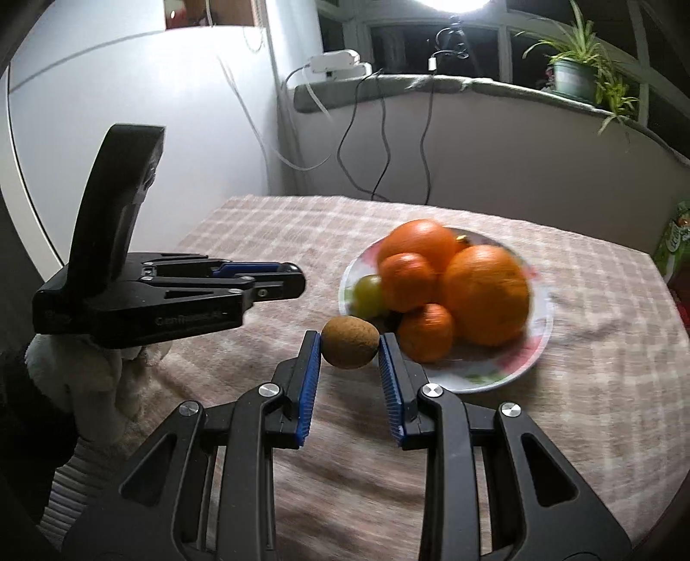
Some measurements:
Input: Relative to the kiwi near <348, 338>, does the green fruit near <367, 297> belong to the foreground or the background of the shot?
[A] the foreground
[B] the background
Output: [B]
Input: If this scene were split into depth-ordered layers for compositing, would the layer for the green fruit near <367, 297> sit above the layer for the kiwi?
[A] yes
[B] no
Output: [B]
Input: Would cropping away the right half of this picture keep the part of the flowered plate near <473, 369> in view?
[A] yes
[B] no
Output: [B]
